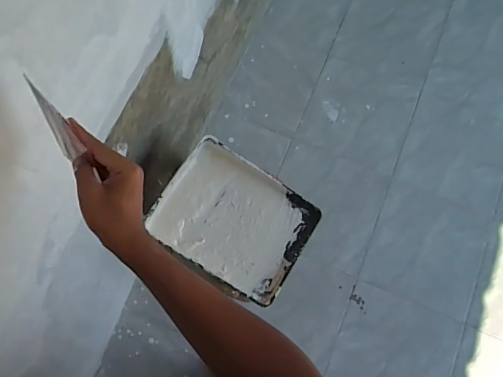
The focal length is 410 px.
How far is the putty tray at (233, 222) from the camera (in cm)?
99.8
